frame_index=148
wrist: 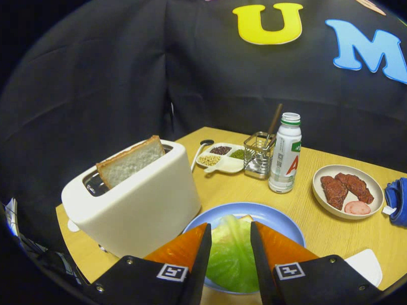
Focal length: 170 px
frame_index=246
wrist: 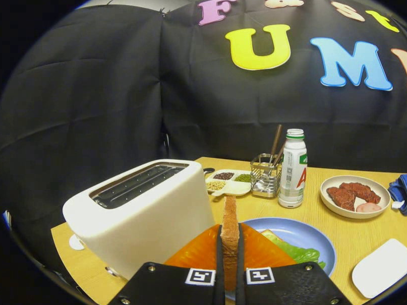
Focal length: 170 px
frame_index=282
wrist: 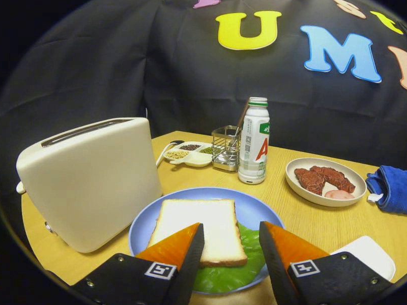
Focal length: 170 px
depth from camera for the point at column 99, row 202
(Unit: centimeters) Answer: 17 cm
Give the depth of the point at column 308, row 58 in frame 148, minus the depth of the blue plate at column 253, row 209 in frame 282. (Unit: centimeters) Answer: 17 cm
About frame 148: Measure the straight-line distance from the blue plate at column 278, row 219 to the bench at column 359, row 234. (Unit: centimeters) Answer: 19 cm
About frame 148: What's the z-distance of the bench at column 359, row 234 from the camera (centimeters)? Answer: 17 cm
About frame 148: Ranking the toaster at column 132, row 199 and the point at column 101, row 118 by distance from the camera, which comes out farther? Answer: The point at column 101, row 118
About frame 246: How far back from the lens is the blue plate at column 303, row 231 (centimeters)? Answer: 21 cm
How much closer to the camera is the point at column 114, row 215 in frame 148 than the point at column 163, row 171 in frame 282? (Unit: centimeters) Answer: 25 cm
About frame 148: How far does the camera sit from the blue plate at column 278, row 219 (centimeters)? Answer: 25 cm
